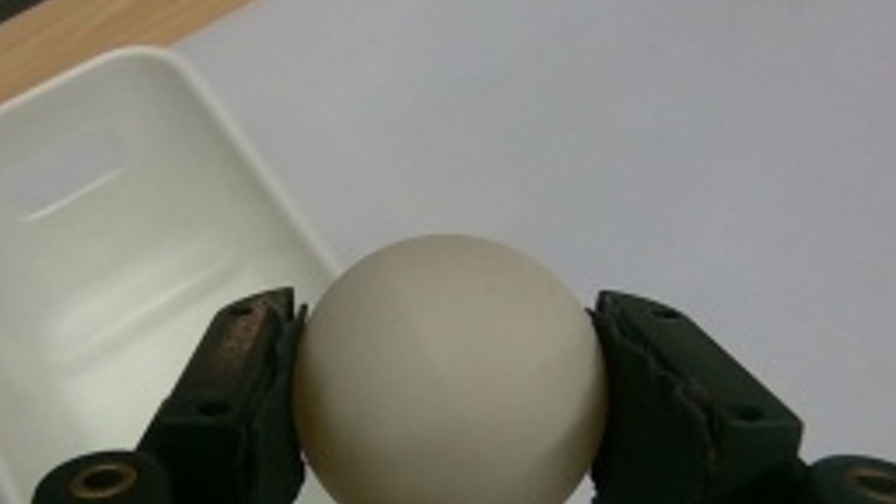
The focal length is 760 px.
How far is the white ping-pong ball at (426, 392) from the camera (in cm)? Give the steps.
True span ≈ 3.3 cm
Endpoints: (295, 392), (603, 392)
Span in pixels = 603 - 295 = 308 px
Distance = focal length · true span / span in pixels = 760 · 3.3 / 308 = 8.1 cm
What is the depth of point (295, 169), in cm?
32.7
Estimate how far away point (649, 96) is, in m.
0.331
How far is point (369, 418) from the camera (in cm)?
7.5
